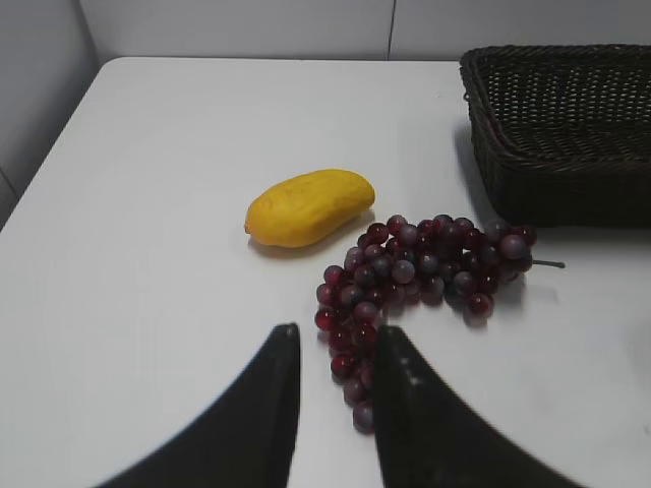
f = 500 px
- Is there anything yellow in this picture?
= Yes, there is.
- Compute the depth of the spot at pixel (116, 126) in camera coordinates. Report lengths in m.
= 0.564
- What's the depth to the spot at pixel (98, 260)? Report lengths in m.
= 0.429
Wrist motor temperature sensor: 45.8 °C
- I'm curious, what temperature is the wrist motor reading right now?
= 45.8 °C
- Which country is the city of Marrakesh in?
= Morocco
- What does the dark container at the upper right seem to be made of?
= Woven wicker or similar material
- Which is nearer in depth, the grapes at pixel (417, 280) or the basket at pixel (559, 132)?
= grapes
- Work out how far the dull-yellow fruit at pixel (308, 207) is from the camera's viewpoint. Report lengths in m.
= 0.420
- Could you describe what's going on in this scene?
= A white surface holds a smooth yellow fruit and a bunch of dark reddish-purple grapes. A dark woven basket sits at the upper right, partly out of view. Two black gripper fingers reach in from the bottom edge.
